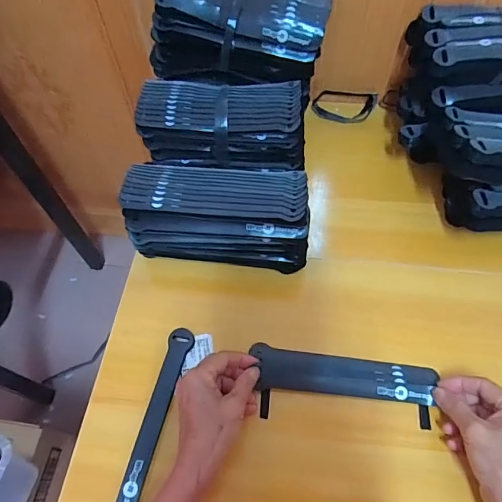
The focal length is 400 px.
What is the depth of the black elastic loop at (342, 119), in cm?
63.1
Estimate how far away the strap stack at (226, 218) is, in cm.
47.0
